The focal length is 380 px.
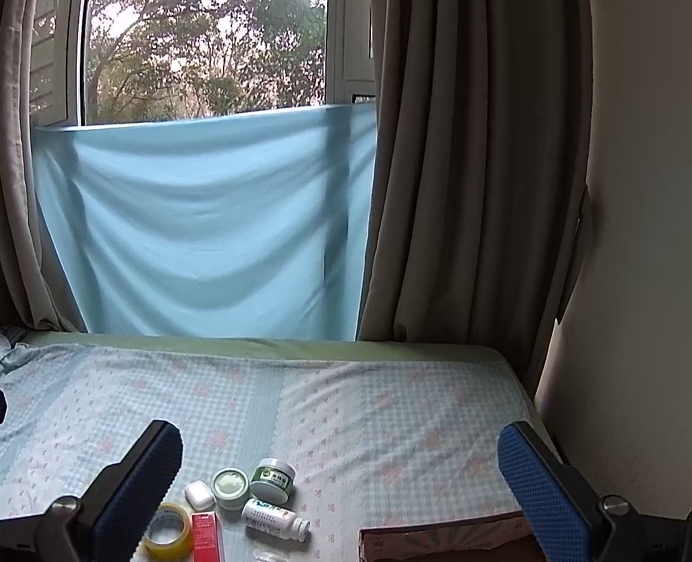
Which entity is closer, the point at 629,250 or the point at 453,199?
the point at 629,250

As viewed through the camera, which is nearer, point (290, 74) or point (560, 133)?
point (560, 133)

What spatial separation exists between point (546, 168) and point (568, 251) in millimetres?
249

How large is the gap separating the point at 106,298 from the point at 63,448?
0.717 metres

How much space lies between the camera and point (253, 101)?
1178 millimetres

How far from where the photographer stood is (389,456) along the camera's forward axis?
643 millimetres

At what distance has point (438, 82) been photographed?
2.949ft

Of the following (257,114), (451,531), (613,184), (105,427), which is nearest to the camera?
(451,531)

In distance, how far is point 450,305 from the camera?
1044 mm

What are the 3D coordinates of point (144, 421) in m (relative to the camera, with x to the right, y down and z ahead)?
(-0.436, 0.293, 0.684)

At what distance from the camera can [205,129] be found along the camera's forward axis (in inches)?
41.36

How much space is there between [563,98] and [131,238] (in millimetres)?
1440

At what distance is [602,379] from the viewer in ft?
2.525

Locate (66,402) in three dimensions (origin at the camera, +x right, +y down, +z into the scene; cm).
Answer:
(-69.3, 28.2, 70.3)

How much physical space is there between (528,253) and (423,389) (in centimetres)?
52.5

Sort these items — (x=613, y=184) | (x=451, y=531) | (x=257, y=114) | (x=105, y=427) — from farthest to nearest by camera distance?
(x=257, y=114) → (x=613, y=184) → (x=105, y=427) → (x=451, y=531)

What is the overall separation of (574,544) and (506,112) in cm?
111.5

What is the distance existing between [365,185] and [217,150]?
1.552ft

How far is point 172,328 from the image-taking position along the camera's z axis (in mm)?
1187

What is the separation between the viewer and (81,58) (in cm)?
102.4

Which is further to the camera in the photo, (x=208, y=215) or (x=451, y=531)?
(x=208, y=215)

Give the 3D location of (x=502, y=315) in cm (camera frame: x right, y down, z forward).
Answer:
(47.8, 9.8, 107.2)

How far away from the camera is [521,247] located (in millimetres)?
1028
